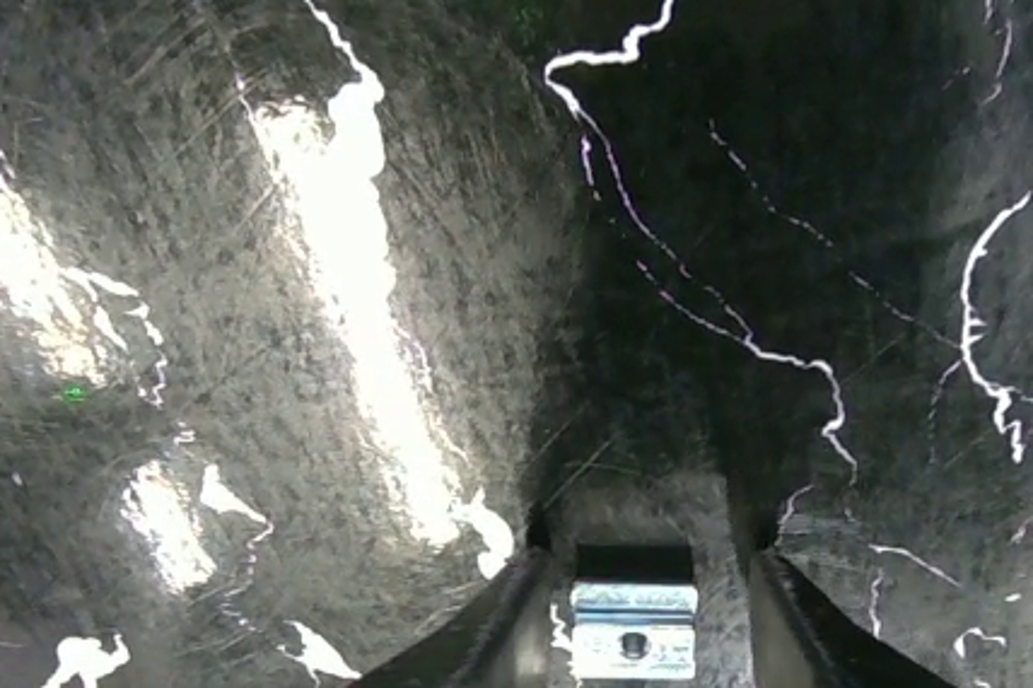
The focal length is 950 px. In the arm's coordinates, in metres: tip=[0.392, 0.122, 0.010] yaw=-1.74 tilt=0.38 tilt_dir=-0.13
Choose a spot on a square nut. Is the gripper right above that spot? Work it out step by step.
Square nut: at (635, 628)
Where the gripper would land: (647, 575)
Offset right in the picture ≈ -0.002 m
Offset up in the picture ≈ -0.006 m
Picture right, in the arm's axes = (cos(yaw), sin(yaw)) = (cos(-1.74), sin(-1.74)) = (-0.168, -0.986)
Picture up, in the arm's axes = (-sin(yaw), cos(yaw)) = (0.986, -0.168)
Move = offset right × picture right + offset up × picture up = -0.002 × (-0.168, -0.986) + (-0.006) × (0.986, -0.168) = (-0.006, 0.003) m
New position = tip + move = (0.392, 0.122) + (-0.006, 0.003) = (0.386, 0.125) m
Distance to move = √((-0.006)² + 0.003²) = 0.007 m
Lined up (within 0.02 m)? 0.007 < 0.02, so yes
